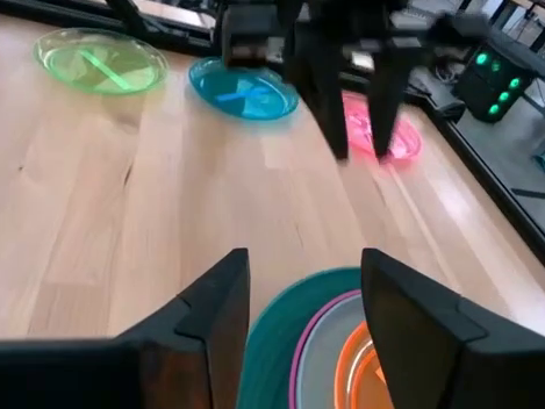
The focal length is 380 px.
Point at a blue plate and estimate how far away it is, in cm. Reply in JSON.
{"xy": [249, 93], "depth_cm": 53.1}
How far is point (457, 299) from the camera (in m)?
0.073
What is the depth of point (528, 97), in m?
3.524
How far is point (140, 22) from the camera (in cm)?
53.4
